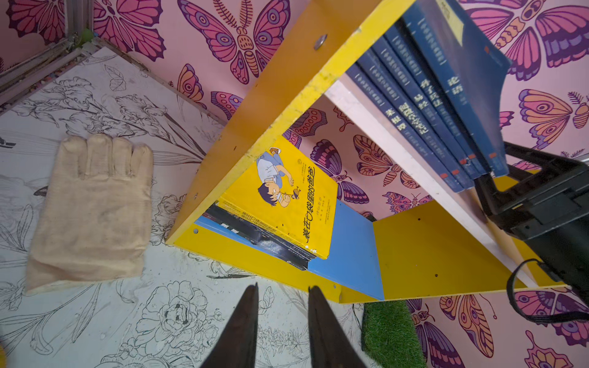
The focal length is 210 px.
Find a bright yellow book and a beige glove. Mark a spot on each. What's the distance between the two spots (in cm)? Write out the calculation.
Bright yellow book: at (287, 197), depth ≈ 32.8 cm
Beige glove: at (92, 210), depth ≈ 33.7 cm
Difference in the image plane ≈ 31.7 cm
Depth difference = 33.7 − 32.8 = 0.9 cm
Total distance = √(difference in the image plane² + depth difference²) = √(31.7² + 0.9²) = 31.7 cm
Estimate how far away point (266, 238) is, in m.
0.330
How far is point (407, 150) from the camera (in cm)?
16.5
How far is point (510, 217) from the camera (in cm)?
21.9
